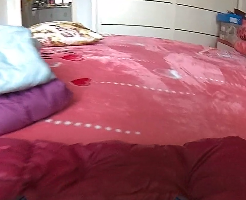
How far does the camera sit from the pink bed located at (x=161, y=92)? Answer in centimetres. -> 48.7 cm
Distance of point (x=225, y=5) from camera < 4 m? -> Yes
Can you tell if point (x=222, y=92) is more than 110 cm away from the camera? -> No
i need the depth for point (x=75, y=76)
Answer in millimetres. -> 545 mm
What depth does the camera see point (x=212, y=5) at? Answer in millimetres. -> 2215 mm
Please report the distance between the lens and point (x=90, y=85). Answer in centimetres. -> 49.7 cm
